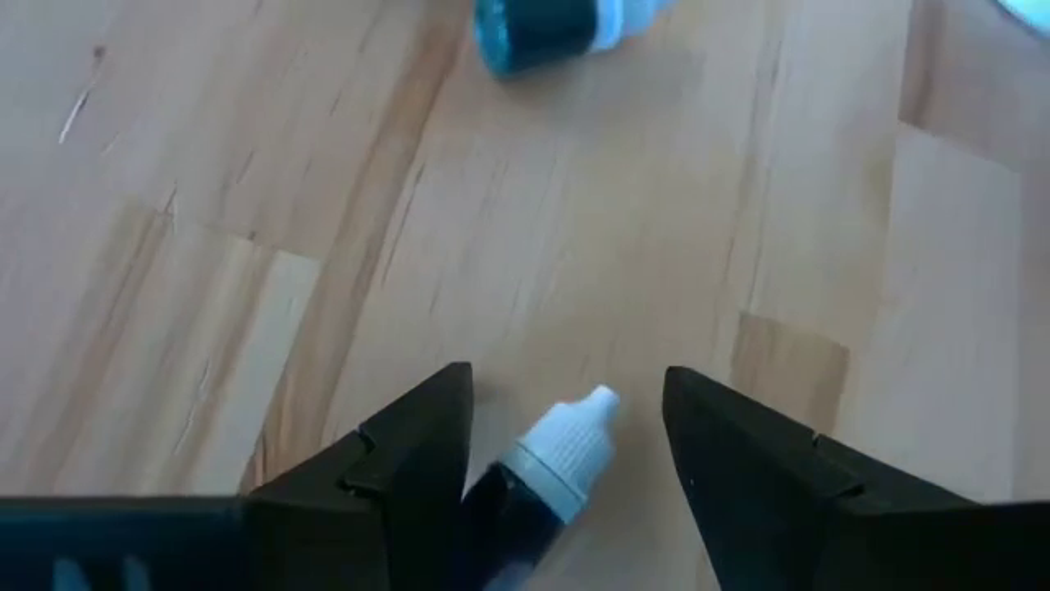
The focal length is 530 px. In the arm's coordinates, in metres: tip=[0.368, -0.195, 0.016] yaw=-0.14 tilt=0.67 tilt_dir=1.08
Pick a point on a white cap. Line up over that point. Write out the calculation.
White cap: pixel (550, 460)
Going straight down, the gripper lands at: (573, 394)
Gap right in the image ≈ -0.006 m
Gap up in the image ≈ -0.013 m
Image right, in the arm's axes = (cos(yaw), sin(yaw)) = (cos(-0.14), sin(-0.14)) = (0.990, -0.140)
Image up, in the arm's axes = (-sin(yaw), cos(yaw)) = (0.140, 0.990)
Move = gap right × image right + gap up × image up = -0.006 × (0.990, -0.140) + (-0.013) × (0.140, 0.990) = (-0.008, -0.012) m
New position = tip + move = (0.368, -0.195) + (-0.008, -0.012) = (0.360, -0.207) m
Distance to move = √((-0.008)² + (-0.012)²) = 0.014 m
Lined up before the move (within 0.02 m)? 0.014 < 0.02, so yes
